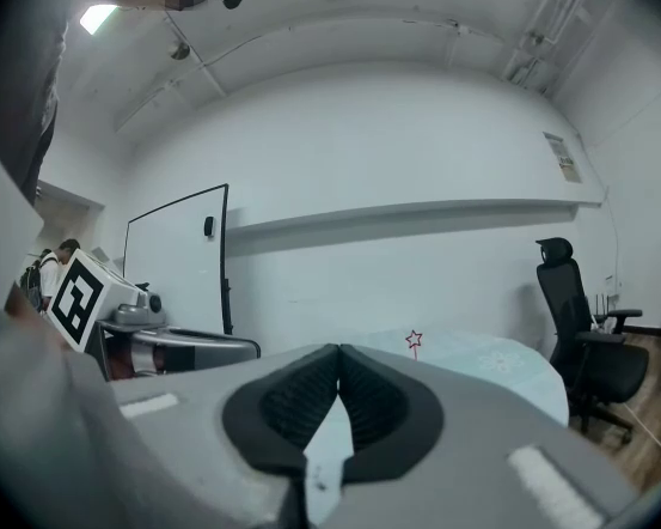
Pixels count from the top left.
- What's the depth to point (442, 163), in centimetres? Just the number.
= 93.5
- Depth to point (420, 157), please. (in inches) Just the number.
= 37.8
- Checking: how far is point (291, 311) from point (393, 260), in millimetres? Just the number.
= 725
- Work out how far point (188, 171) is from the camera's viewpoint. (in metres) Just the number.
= 1.219
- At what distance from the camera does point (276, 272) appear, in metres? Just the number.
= 1.168
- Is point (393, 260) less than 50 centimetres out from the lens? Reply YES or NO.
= NO.
